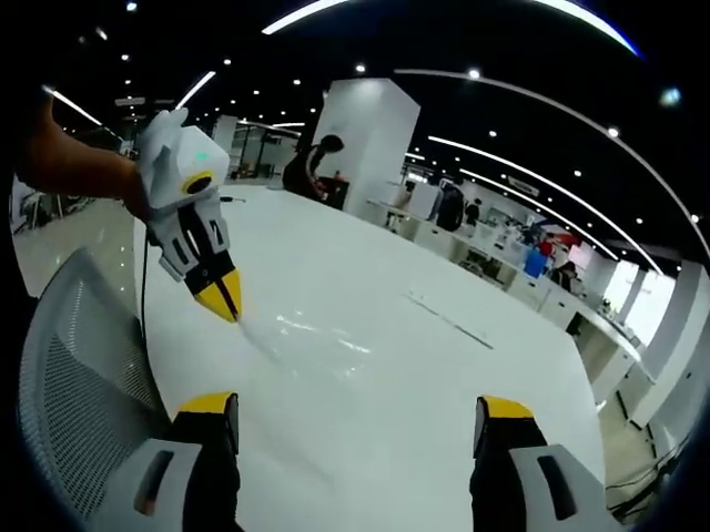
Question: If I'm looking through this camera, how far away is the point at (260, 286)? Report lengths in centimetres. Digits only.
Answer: 46.3

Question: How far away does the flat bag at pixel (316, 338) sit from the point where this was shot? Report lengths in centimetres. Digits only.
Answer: 37.8

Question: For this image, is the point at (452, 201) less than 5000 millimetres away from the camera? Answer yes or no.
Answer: yes

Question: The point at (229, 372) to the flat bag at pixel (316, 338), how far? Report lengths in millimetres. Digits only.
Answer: 156

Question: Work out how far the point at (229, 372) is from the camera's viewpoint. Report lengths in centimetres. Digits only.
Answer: 26.3

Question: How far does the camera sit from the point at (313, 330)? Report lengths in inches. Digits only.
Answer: 15.5

